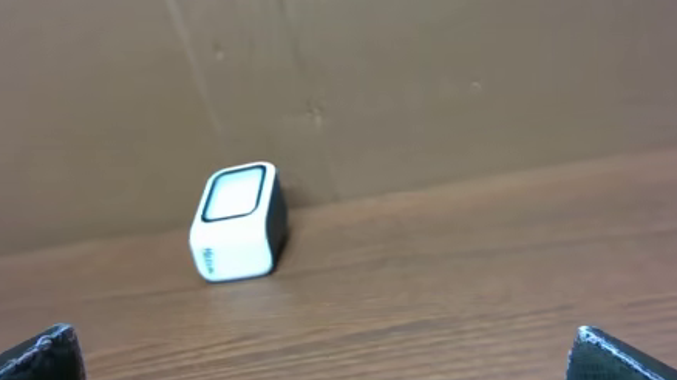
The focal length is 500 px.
Q1. Estimate the true distance between the scanner at <237, 221> and pixel <534, 275>. (Unit: inches)
A1. About 12 in apart.

Q2. Estimate the true distance between pixel <631, 230> and pixel <340, 14>. (Unit: inches)
A2. About 15 in apart.

Q3. Estimate the true distance between pixel <632, 61> and pixel <249, 237>. (Unit: inches)
A3. About 18 in apart.

Q4. Estimate the true distance between pixel <524, 19> and pixel <496, 93>. (Unit: inches)
A4. About 3 in apart.

Q5. Tell me the distance between the camera and the scanner at <237, 221>. (Unit: inches)
A5. Looks like 21 in.

